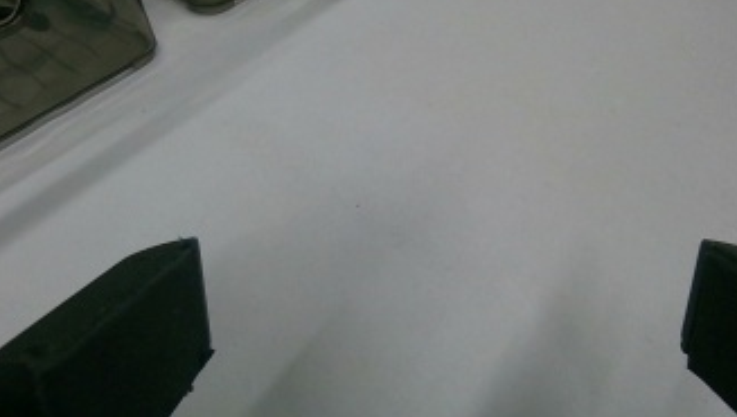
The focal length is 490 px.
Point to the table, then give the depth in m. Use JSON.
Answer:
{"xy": [487, 122], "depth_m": 0.169}

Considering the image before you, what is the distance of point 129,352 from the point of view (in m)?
0.067

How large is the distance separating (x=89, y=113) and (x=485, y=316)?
5.53 inches

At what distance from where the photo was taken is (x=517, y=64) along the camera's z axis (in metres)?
0.189

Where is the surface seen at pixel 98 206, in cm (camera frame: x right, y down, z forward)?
(-7.7, -0.1, 14.3)

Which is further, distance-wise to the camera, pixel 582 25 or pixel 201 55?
pixel 582 25

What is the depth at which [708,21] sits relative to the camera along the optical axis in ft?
0.702

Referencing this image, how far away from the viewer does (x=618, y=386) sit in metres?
0.117

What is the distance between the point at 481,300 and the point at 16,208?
5.18 inches

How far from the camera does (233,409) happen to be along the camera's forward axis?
0.111 m

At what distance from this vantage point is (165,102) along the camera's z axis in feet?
0.553

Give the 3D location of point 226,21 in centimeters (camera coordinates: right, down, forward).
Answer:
(-5.5, -7.3, 19.6)

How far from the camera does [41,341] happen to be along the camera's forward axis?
2.31 inches

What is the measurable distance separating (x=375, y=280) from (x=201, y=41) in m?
0.118

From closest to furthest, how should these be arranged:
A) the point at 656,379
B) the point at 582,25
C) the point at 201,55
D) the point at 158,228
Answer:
1. the point at 656,379
2. the point at 158,228
3. the point at 201,55
4. the point at 582,25

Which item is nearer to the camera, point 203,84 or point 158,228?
point 158,228

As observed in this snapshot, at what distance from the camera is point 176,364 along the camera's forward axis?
0.253ft
